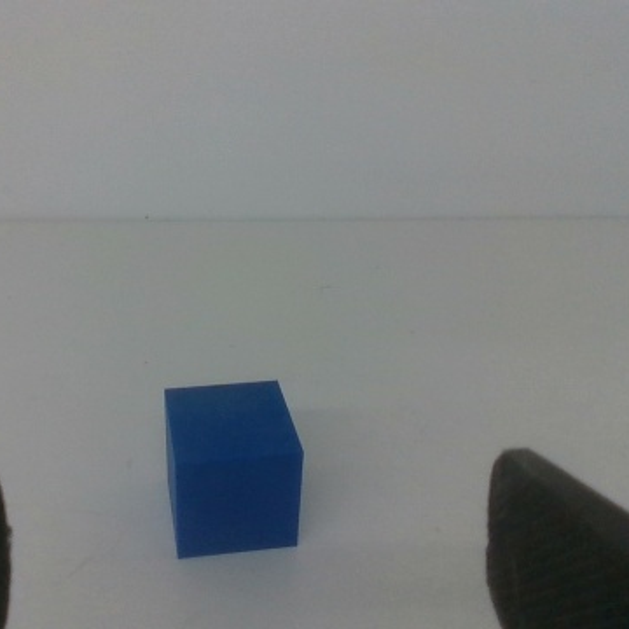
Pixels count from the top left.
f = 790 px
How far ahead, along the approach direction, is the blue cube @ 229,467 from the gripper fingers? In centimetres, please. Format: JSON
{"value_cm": 16}
